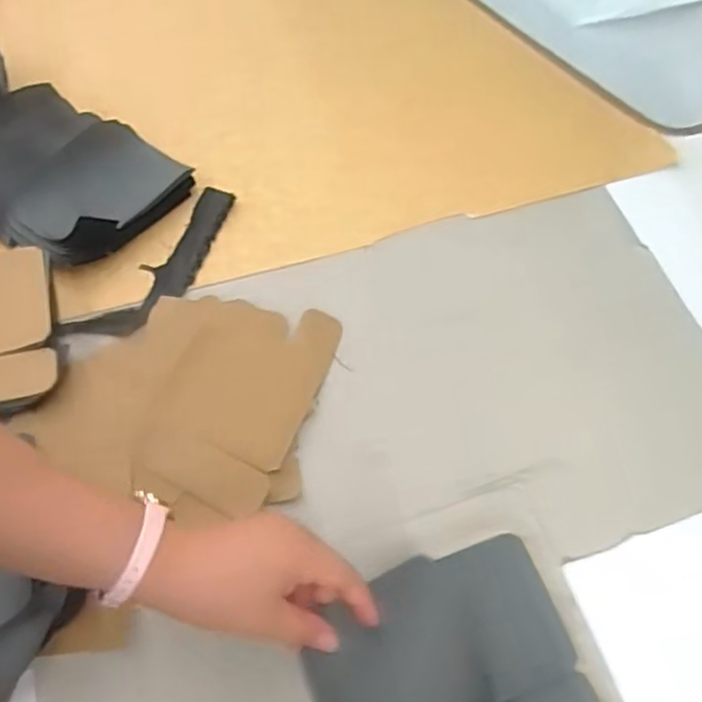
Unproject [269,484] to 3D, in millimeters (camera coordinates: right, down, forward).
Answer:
(-61, 97, 532)

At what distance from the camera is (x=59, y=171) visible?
1.962 ft

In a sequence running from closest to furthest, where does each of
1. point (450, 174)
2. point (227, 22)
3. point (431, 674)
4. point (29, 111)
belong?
point (431, 674) < point (29, 111) < point (450, 174) < point (227, 22)

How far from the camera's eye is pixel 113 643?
0.474m

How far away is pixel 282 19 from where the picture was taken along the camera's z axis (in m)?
0.760

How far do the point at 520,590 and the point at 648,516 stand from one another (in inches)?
4.72

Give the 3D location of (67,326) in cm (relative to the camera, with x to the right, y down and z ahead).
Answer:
(-23.4, -2.1, 57.4)

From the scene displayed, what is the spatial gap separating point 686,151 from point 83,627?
688 millimetres

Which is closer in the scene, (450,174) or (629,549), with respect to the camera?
(629,549)

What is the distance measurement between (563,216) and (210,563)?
1.503 feet

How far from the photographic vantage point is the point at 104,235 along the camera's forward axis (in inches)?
23.22

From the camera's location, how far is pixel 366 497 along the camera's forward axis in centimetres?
54.7

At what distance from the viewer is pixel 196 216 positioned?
62.9 cm

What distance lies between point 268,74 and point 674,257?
43.8 cm

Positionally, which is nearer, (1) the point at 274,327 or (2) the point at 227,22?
(1) the point at 274,327

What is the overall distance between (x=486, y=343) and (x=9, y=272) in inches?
15.75

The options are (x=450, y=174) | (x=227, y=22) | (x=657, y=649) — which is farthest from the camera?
(x=227, y=22)

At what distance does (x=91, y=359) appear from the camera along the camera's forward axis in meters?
0.550

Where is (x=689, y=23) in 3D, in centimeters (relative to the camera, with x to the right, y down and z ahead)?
(36.0, -35.0, 75.4)

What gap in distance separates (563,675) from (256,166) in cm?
48.6

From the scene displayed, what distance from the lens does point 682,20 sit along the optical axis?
756 millimetres

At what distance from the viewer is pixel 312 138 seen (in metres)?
0.690
